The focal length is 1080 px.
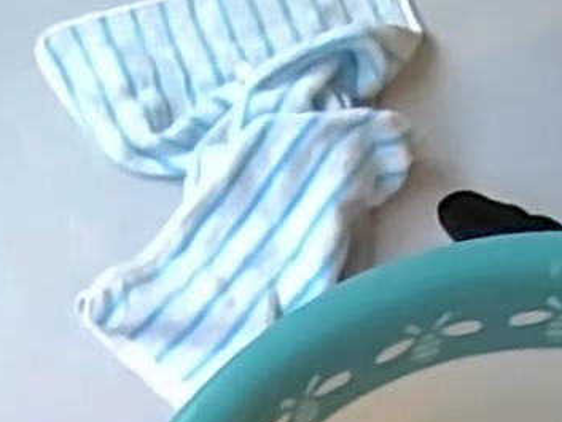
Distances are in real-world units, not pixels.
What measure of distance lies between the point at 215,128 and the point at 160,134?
47 mm

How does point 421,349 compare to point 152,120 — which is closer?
point 421,349

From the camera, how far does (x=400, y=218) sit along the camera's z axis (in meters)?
0.851

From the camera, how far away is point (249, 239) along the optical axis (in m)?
0.828

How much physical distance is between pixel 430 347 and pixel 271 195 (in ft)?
1.263

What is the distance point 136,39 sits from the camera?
0.930m

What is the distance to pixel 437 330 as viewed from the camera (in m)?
0.433

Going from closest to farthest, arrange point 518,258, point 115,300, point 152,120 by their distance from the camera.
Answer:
point 518,258, point 115,300, point 152,120

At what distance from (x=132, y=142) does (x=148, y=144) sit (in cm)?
1.3

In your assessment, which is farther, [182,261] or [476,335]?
[182,261]

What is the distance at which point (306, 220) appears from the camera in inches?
31.92

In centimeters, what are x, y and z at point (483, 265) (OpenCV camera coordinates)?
(7.9, 2.1, 42.2)

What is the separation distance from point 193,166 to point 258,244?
80mm

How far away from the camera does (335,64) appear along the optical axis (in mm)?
867

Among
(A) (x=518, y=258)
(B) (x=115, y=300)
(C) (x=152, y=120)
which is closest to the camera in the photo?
(A) (x=518, y=258)

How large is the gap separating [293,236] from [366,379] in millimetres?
378

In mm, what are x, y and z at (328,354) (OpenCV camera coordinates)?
(19, 56, 423)

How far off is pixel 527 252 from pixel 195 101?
52.4 cm

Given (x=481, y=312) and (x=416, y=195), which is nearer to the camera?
(x=481, y=312)

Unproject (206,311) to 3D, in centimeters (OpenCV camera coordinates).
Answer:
(-5.5, 7.3, 79.3)

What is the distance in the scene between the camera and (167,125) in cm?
88.4

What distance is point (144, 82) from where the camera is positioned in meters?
0.907

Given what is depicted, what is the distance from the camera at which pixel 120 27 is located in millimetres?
937
